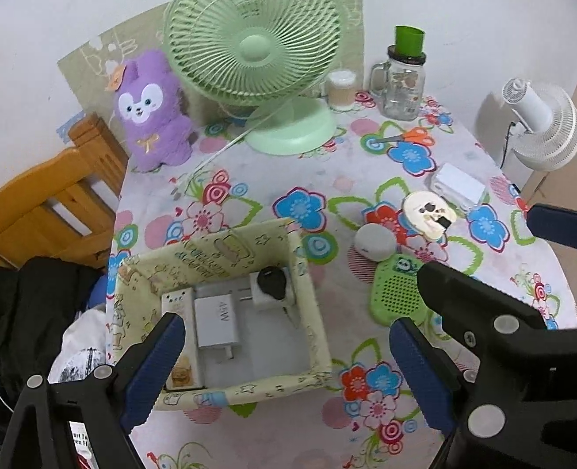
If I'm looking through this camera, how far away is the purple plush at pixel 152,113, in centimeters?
About 38.8 cm from the camera.
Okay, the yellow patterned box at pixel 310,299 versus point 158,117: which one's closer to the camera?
That would be the yellow patterned box at pixel 310,299.
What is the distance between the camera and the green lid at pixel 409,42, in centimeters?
About 33.4 cm.
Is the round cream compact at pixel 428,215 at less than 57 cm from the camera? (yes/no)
Yes.
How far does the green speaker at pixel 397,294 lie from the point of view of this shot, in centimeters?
It's about 29.2 cm away.
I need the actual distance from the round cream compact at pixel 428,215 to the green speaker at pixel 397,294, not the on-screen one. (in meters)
That's roughly 0.129 m.
